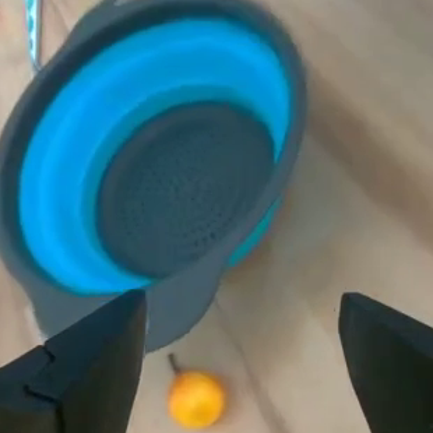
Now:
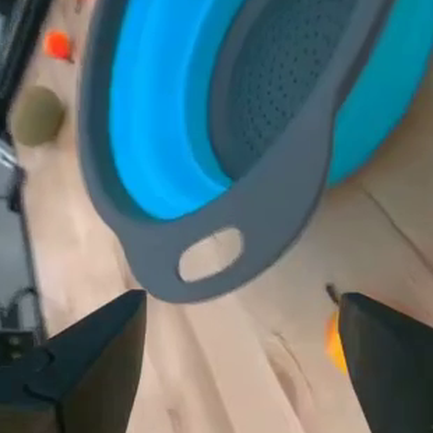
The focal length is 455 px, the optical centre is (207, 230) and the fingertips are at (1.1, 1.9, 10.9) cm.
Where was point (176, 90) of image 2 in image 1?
[81, 170]
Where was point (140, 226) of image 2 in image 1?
[51, 289]
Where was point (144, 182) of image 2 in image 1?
[43, 241]
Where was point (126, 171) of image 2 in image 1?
[29, 228]
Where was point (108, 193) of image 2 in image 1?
[15, 247]
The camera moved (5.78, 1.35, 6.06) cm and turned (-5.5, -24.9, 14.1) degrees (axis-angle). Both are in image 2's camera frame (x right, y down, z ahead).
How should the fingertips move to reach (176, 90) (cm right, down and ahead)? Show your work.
Match in image 1: (81, 170)
Lens distortion: small
Corrected for the turn = (81, 170) rotated by (5.5, 24.9, -14.1) degrees = (264, 135)
Disparity in x = 264 - 176 = 88 px
Pixels from centre = 264 - 207 = 57 px
Depth = (focal length * move right - pixels from centre * move ahead) / disparity = (455 * 5.78 - 57 * 6.06) / 88 = (2629.9 - 345.42) / 88 = 2284.48 / 88 = 26.0 cm
Right of the camera = (x - centre x) * depth / focal length = (176 - 207) * 26.0 / 455 = -1.8 cm
Down from the camera = (y - centre y) * depth / focal length = (90 - 230) * 26.0 / 455 = -8.0 cm
Offset = (right, down, depth) - fingertips = (-1.8, -8.0, 26.0) - (1.1, 1.9, 10.9) = (-2.9, -9.9, 15.1) cm
Between the fingers? no
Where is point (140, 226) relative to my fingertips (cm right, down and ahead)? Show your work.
Match in image 1: (51, 289)
Lens distortion: small
Corrected for the turn = (51, 289) rotated by (5.5, 24.9, -14.1) degrees = (266, 254)
Disparity in x = 266 - 140 = 126 px
Pixels from centre = 266 - 207 = 59 px
Depth = (focal length * move right - pixels from centre * move ahead) / disparity = (455 * 5.78 - 59 * 6.06) / 126 = (2629.9 - 357.54) / 126 = 2272.36 / 126 = 18.0 cm
Right of the camera = (x - centre x) * depth / focal length = (140 - 207) * 18.0 / 455 = -2.7 cm
Down from the camera = (y - centre y) * depth / focal length = (226 - 230) * 18.0 / 455 = -0.2 cm
Offset = (right, down, depth) - fingertips = (-2.7, -0.2, 18.0) - (1.1, 1.9, 10.9) = (-3.8, -2.1, 7.1) cm
Between the fingers? no
